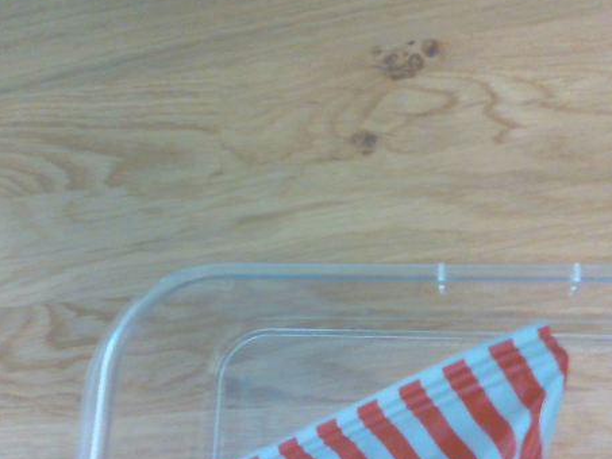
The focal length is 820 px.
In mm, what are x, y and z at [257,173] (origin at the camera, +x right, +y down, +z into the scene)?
(-21, -24, 352)

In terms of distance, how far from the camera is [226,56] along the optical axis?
1.202ft

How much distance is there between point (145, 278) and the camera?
35.3cm

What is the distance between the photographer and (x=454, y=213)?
335mm

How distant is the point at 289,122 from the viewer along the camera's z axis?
1.163ft

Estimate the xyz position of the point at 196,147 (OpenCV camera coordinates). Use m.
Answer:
(-0.048, -0.036, 0.360)

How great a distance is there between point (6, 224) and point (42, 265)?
27 mm

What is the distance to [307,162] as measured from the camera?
0.35 m

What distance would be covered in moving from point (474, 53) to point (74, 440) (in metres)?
0.23

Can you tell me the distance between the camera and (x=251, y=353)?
339mm

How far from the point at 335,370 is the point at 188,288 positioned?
7.2 cm

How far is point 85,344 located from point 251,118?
0.399ft

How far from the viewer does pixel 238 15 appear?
0.37 m

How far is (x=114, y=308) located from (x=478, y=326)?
0.15 metres

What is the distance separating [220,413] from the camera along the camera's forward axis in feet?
1.10

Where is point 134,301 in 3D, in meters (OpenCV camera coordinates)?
(-0.074, 0.031, 0.351)

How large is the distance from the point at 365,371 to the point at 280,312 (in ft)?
0.14

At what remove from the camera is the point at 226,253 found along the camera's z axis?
348 mm
